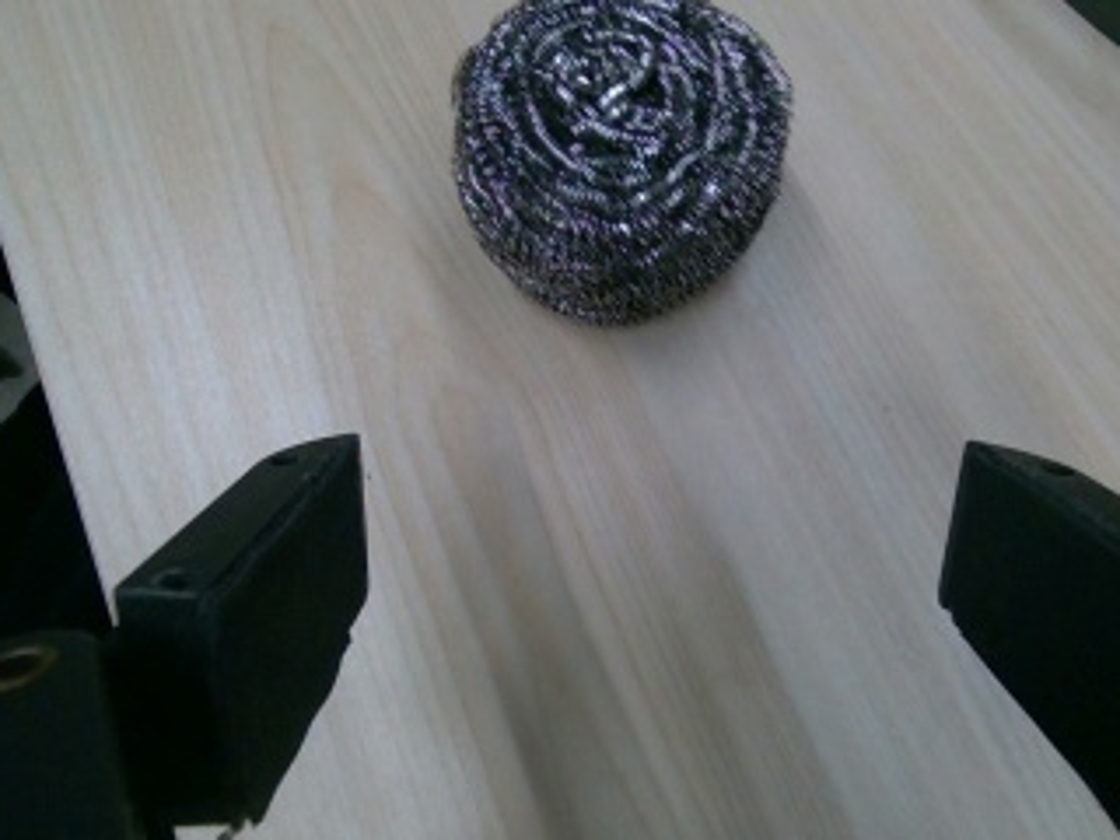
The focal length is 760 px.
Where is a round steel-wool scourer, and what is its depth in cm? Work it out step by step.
Pixel: (621, 96)
Endpoints: (456, 162), (778, 162)
Apparent size = 778 − 456 = 322 px
Actual size ≈ 5.5 cm
Depth = focal length × actual size / apparent size = 760 × 5.5 / 322 = 13.0 cm
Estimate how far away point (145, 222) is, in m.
0.158
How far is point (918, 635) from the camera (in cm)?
14.2
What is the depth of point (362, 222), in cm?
16.0
